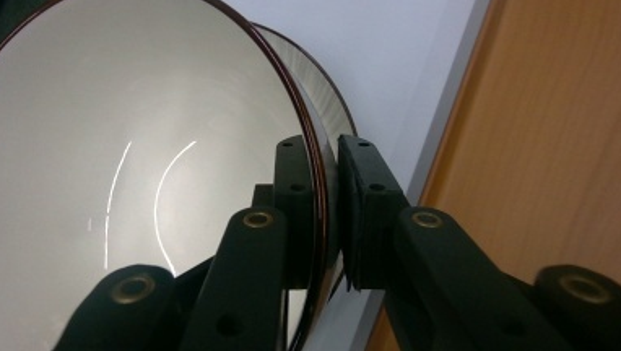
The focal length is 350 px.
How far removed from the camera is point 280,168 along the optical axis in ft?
0.309

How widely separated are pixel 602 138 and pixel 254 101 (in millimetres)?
153

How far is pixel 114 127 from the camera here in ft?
0.507

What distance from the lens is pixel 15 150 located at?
14.2 cm

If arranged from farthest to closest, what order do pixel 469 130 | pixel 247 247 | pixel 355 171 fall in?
1. pixel 469 130
2. pixel 355 171
3. pixel 247 247

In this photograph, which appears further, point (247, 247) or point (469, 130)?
point (469, 130)

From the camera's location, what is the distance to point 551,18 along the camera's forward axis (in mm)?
173

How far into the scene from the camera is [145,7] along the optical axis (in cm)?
11.9

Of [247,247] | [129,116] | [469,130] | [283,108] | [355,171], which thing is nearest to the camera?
[247,247]

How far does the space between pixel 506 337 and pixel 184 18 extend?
0.407 ft

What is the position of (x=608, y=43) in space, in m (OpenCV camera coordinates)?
(0.136, -0.060, 0.166)

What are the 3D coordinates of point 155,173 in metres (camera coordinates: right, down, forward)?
(-0.074, -0.001, 0.165)

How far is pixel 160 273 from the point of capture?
6.2 cm

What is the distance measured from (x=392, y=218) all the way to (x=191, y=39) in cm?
9.5

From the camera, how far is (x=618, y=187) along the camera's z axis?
15.5 centimetres

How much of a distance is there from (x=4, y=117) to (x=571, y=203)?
0.792ft

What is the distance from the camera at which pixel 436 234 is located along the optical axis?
70 mm

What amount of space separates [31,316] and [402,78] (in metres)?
0.203

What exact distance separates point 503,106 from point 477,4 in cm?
5.7

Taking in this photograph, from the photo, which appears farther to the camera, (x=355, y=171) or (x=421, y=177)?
(x=421, y=177)

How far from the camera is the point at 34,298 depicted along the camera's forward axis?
0.146m

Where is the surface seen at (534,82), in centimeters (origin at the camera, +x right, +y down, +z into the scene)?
(10.6, -4.4, 17.0)
